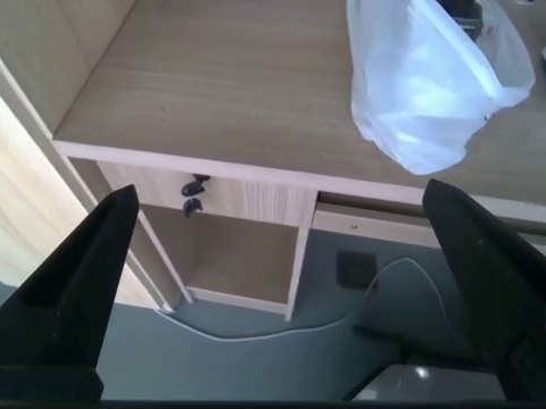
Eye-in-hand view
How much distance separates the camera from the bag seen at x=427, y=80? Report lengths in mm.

~336 mm

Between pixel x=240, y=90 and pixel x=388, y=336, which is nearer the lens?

pixel x=240, y=90

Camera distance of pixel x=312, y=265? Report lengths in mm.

~1137 mm

